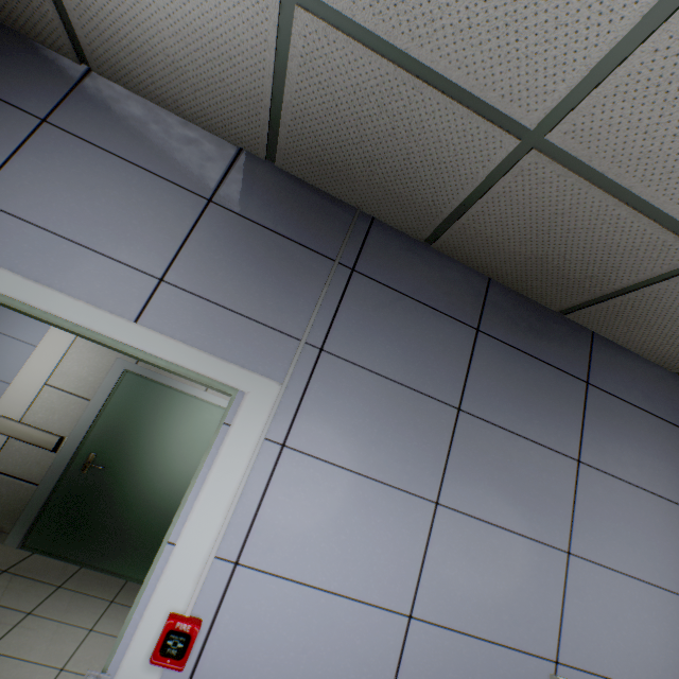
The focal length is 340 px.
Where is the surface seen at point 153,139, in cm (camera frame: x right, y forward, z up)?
(-95, 173, 102)

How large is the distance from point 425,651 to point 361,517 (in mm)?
632

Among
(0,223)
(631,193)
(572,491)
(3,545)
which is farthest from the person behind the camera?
(3,545)

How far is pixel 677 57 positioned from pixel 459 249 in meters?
1.08

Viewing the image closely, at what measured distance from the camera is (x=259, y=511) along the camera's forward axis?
145 centimetres

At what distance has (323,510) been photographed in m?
1.52

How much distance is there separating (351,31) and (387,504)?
1916 mm

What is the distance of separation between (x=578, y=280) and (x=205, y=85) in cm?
214

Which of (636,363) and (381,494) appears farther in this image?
(636,363)

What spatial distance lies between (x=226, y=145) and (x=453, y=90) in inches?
46.9

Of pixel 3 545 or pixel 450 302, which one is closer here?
pixel 450 302

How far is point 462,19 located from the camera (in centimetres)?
105

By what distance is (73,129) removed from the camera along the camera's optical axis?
163 centimetres

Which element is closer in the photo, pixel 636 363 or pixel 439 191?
pixel 439 191

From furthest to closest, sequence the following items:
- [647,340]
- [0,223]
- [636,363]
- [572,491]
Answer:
[636,363] → [647,340] → [572,491] → [0,223]

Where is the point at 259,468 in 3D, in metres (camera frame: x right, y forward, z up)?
(-0.35, 1.50, -0.57)

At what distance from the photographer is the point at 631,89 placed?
3.47 ft

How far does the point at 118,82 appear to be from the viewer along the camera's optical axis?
174 cm

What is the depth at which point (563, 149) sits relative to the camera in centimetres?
128

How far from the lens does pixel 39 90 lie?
163cm

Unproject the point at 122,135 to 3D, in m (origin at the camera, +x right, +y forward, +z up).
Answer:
(-1.08, 1.69, 1.02)

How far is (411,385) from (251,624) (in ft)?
4.03

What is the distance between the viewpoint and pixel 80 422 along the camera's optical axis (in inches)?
158
